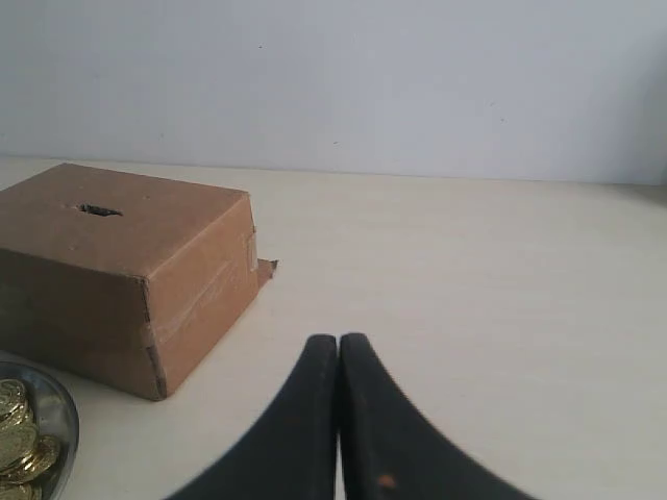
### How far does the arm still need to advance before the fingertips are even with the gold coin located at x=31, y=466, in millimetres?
148 mm along the approach axis.

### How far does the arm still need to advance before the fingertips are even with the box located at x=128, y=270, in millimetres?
198 mm along the approach axis.

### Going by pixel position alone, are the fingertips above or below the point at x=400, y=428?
In the photo, the fingertips are above the point at x=400, y=428.

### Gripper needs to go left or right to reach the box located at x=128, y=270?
The box located at x=128, y=270? left.

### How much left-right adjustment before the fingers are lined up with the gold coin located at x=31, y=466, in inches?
7.2 in to the left or so.

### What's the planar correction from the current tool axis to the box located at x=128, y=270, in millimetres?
Go 128 mm to the left and 64 mm down.

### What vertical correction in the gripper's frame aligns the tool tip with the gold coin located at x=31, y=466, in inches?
Shift 6.8 in down.

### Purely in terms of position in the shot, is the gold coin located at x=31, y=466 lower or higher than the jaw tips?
In the shot, the gold coin located at x=31, y=466 appears lower than the jaw tips.

